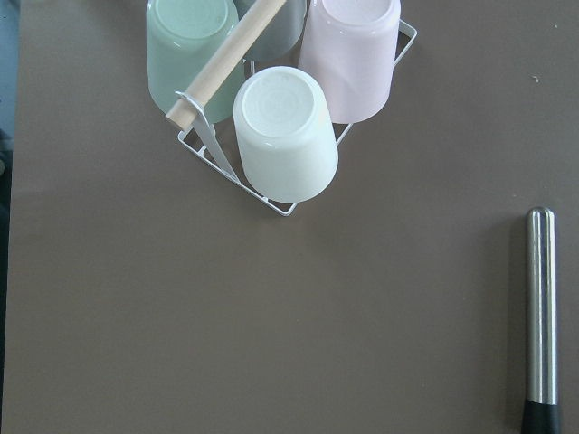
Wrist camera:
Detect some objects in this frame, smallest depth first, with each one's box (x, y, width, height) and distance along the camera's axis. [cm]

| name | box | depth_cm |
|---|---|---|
| white cup | [233, 67, 105, 136] | 25.1 |
| green cup | [147, 0, 98, 123] | 25.9 |
| pink cup | [299, 0, 102, 124] | 26.8 |
| gray cup | [233, 0, 74, 61] | 31.9 |
| metal rod black handle | [521, 208, 39, 226] | 35.7 |
| white wire cup rack | [176, 20, 242, 196] | 42.6 |

